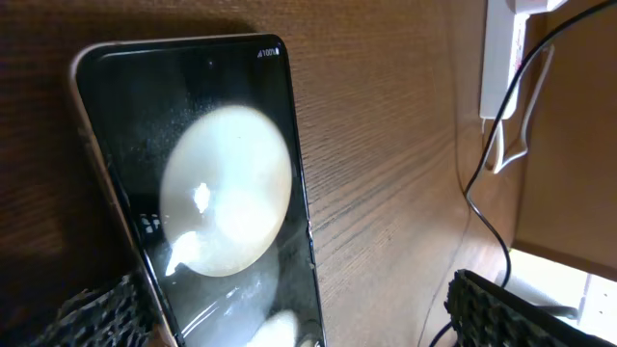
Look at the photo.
Relative to the gripper, where exactly is the phone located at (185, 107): left/right, above/below, ahead/behind? 3.3 centimetres left; 5.1 centimetres up; 1.5 centimetres forward
